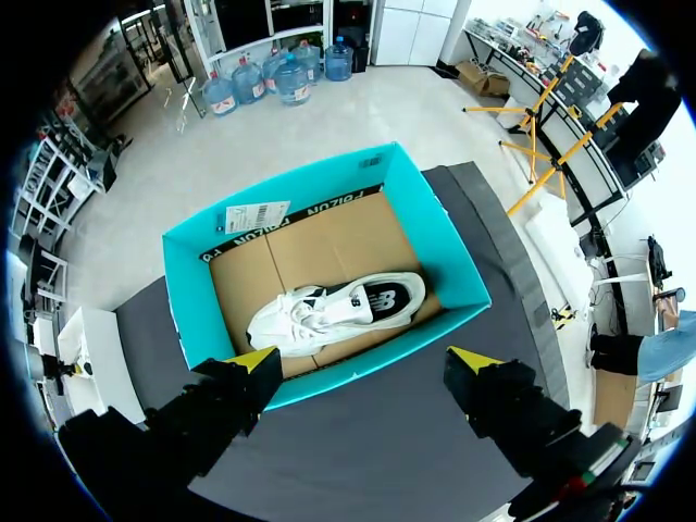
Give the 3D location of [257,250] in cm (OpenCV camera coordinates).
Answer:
(-20.7, -3.3, 40.7)

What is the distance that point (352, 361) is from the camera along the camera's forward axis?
325 millimetres

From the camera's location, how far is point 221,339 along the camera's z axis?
1.064 ft

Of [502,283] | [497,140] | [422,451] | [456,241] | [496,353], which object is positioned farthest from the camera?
[497,140]

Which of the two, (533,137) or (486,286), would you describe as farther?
(533,137)

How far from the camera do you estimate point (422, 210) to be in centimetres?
34.3

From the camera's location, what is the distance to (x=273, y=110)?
1.505 m

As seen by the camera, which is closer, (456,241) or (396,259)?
(456,241)

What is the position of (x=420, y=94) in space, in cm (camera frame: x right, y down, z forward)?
(54.9, -170.6, 172.2)

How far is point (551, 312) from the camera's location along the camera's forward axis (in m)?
1.259

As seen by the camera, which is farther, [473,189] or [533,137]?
[533,137]

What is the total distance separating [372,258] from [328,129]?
1.487 meters

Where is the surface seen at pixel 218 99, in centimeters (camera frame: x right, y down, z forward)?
(-126.6, -145.6, 126.0)

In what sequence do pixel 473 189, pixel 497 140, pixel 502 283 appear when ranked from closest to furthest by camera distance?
pixel 502 283
pixel 473 189
pixel 497 140

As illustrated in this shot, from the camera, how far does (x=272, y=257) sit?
1.339 feet

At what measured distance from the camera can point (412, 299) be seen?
1.008ft

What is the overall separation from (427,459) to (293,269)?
477 mm

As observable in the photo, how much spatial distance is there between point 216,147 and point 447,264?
6.340ft

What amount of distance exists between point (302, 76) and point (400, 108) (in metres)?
0.882

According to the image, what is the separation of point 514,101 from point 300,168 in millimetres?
2460

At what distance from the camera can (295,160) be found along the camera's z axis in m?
1.378

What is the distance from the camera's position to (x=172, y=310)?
22.3cm

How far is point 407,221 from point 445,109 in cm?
202.5
